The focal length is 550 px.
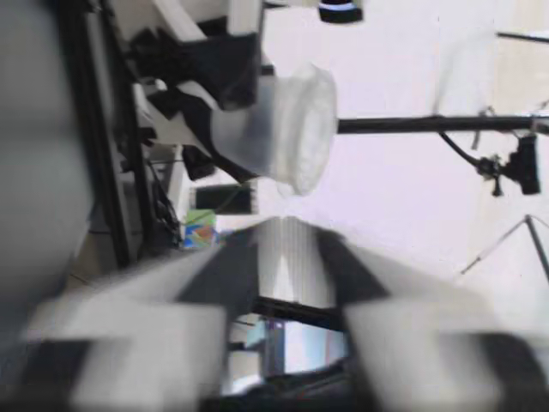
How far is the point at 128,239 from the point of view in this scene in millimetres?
707

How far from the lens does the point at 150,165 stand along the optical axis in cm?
83.4

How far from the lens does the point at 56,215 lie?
49.5 centimetres

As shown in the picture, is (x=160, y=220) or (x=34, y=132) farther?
(x=160, y=220)

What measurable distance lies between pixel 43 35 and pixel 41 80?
4.2 centimetres

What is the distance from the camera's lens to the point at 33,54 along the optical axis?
0.456 metres

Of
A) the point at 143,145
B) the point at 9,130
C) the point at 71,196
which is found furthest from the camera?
the point at 143,145

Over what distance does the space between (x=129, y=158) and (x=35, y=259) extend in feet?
1.242

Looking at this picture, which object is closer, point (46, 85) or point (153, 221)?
point (46, 85)

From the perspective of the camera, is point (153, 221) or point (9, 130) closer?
point (9, 130)

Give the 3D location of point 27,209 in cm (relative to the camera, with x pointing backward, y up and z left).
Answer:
(-43.1, -0.5, 20.9)

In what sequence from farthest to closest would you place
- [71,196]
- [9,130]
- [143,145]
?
1. [143,145]
2. [71,196]
3. [9,130]

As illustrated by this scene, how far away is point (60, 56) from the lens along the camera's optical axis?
0.520m

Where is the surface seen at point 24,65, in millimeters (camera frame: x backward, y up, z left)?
(-437, 110, 214)

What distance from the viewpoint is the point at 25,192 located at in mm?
429

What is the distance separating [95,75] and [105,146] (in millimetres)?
83

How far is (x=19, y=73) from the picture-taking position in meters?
0.426

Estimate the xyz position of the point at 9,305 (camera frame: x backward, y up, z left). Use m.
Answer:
(-0.394, -0.074, 0.204)

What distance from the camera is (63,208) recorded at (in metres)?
0.515

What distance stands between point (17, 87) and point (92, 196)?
0.204m

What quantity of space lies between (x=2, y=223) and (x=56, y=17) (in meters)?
0.227

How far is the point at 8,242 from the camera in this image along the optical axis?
15.60 inches

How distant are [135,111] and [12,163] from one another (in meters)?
0.368
